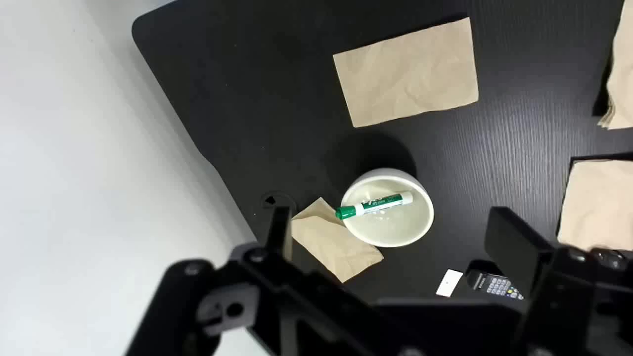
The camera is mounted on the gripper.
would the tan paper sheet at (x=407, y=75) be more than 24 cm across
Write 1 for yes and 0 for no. 0
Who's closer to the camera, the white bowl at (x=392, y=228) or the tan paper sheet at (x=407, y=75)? the tan paper sheet
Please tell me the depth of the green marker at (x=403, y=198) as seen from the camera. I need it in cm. 53.1 cm
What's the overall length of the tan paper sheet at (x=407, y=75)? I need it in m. 0.164 m
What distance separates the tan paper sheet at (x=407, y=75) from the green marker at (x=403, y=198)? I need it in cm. 17.5 cm
